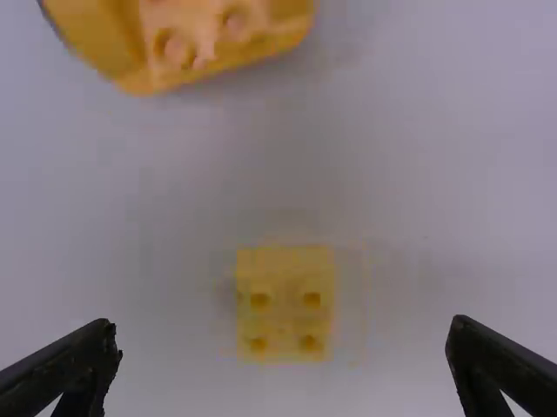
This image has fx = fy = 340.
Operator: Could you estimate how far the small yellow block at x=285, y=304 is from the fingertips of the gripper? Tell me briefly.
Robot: The distance from the fingertips to the small yellow block at x=285, y=304 is 0.4in.
